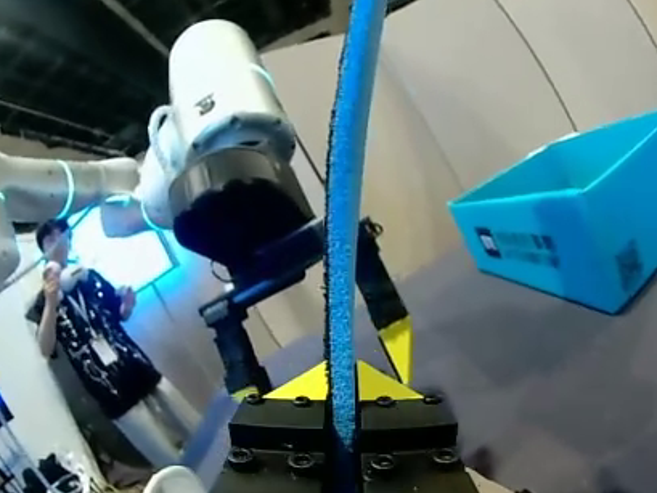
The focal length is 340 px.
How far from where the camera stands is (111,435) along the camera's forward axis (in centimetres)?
192.7

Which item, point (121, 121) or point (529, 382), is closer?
point (529, 382)

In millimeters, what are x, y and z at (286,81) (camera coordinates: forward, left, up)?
(1543, 217, 826)

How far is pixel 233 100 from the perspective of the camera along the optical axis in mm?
232

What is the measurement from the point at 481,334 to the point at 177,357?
1.88m

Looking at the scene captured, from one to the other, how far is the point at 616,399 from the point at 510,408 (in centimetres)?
10.3

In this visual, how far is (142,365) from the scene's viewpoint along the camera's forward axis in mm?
1385

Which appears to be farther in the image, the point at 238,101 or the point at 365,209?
the point at 365,209

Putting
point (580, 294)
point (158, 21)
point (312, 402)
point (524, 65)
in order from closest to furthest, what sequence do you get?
point (312, 402) → point (580, 294) → point (524, 65) → point (158, 21)

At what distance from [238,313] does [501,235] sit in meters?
0.39

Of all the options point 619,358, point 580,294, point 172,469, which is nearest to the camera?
point 172,469

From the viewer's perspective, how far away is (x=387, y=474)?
0.06m

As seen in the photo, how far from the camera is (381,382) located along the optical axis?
0.10 metres

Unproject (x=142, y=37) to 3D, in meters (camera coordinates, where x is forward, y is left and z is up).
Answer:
(3.632, 2.726, 2.960)

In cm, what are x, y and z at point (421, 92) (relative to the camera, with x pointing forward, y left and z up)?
(172.0, -52.0, 87.3)

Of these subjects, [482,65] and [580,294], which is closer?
[580,294]

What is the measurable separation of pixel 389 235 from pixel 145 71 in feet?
15.47

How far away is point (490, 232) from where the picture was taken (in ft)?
1.56

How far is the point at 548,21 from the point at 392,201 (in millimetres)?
1429

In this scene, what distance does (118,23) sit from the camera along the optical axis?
3.16 meters

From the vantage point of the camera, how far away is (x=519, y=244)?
40.5 centimetres

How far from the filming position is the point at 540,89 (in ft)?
4.84

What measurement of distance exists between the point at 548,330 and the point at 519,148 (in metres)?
1.66
